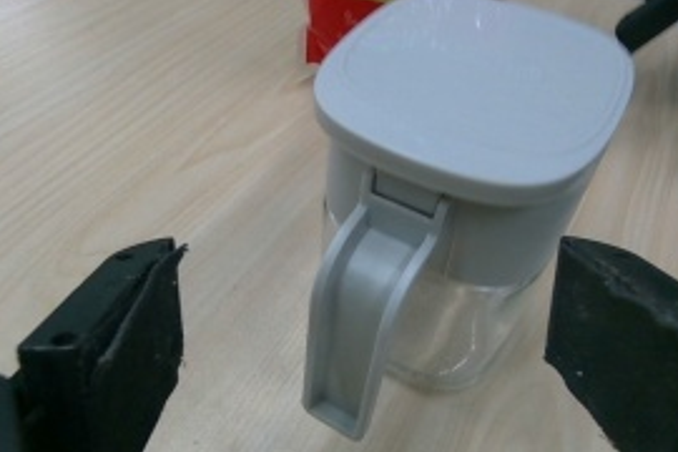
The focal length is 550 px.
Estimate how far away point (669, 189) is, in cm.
28.9
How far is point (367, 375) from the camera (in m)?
0.149
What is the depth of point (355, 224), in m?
0.133
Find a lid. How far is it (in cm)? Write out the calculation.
Location: (473, 89)
Opposite edges: (334, 48), (608, 139)
Size in pixels = √((608 - 334)² + (139 - 48)²) = 289 px
True size ≈ 7.3 cm
Distance from the camera = focal length · true size / size in pixels = 550 · 7.3 / 289 = 13.9 cm
